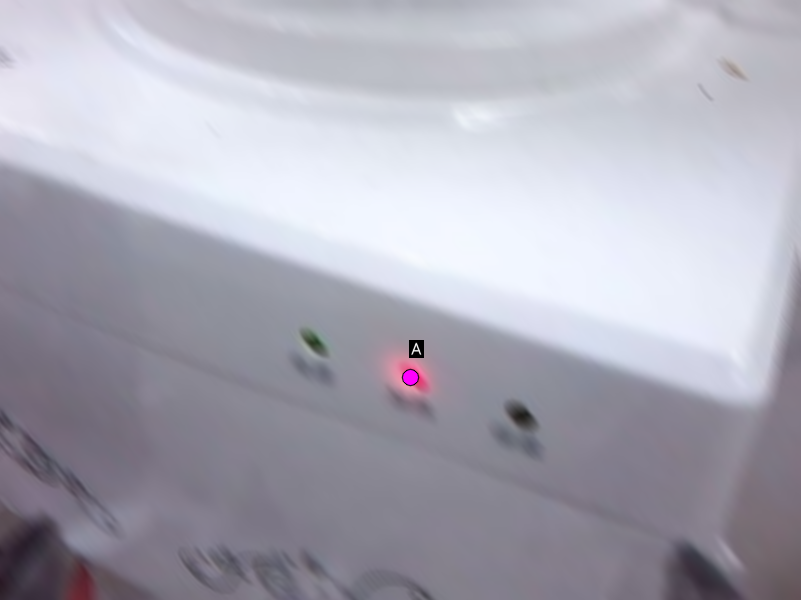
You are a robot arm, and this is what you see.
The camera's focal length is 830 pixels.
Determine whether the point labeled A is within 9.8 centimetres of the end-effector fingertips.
Yes

